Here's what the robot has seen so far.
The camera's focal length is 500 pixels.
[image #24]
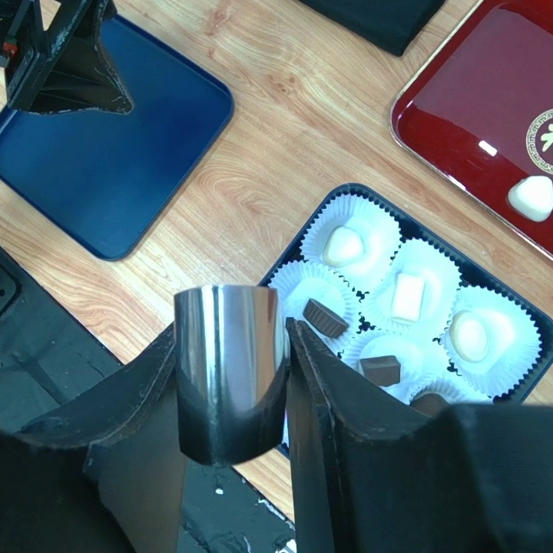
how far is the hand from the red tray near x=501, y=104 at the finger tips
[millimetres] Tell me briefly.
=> I'd put it at 356 mm.
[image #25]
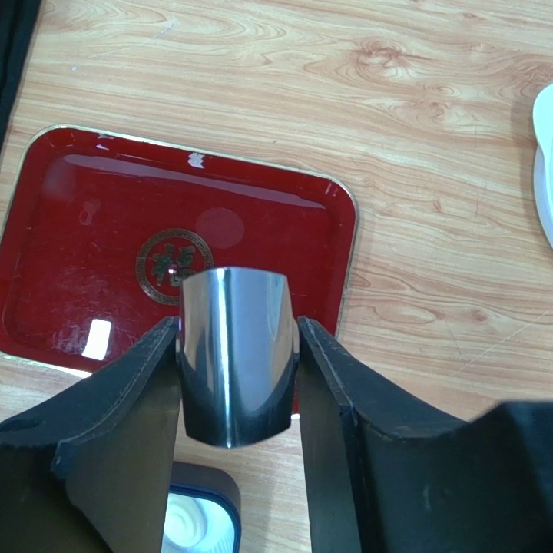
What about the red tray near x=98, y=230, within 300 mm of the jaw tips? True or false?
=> True.
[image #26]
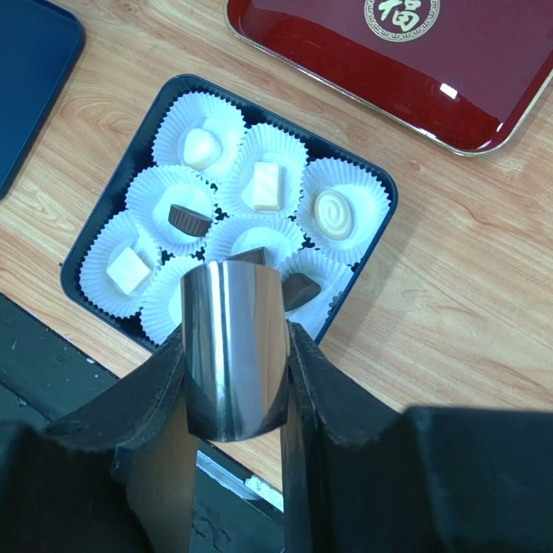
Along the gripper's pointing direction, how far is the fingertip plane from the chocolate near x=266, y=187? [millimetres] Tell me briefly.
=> 206 mm.
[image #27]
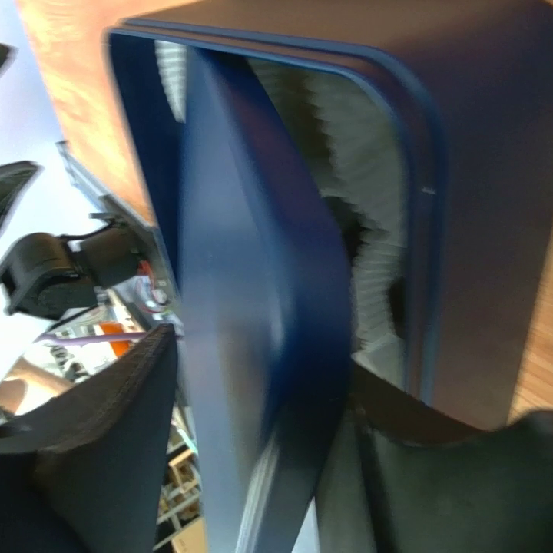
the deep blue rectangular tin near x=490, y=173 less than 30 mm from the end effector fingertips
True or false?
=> False.
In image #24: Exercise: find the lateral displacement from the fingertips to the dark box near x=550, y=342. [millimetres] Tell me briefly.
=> It comes to 208 mm right.
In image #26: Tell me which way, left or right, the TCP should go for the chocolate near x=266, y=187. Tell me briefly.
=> Right, no doubt.
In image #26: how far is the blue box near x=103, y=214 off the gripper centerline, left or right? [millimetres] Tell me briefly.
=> About 98 mm left, I think.
